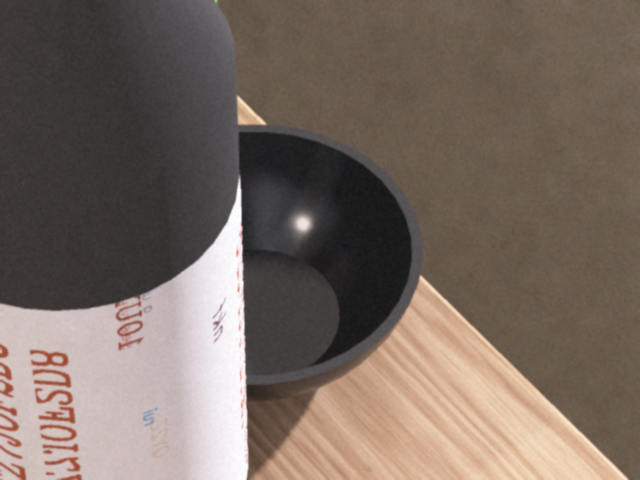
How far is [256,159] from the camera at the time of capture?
2.421 ft

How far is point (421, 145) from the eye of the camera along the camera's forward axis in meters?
1.374

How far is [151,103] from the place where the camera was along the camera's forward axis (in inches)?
20.17

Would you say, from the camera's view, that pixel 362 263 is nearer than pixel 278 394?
No

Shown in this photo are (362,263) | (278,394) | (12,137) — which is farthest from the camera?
(362,263)

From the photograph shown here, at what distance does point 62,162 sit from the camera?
51.0 cm

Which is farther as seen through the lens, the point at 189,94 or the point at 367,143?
the point at 367,143

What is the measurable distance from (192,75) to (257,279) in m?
0.220

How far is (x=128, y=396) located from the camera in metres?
0.567

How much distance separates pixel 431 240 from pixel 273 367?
2.327 feet

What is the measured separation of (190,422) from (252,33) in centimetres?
90.8

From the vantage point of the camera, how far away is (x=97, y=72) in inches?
19.82

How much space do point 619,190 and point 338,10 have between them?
0.226 m

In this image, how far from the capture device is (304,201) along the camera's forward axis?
740 millimetres

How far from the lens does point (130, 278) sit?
53.8 centimetres

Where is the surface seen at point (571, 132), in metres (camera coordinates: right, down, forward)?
(0.122, -0.052, 1.238)

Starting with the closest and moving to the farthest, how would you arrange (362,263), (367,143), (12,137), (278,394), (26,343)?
(12,137) → (26,343) → (278,394) → (362,263) → (367,143)

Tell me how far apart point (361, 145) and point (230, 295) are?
2.828 feet

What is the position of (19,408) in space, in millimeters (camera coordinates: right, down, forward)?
(-67, 38, 570)

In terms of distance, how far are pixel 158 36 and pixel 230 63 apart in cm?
2.8

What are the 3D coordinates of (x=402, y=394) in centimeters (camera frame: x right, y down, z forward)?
(2.3, 4.3, 71.4)

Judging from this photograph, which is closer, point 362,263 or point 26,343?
point 26,343

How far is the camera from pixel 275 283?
2.408 ft
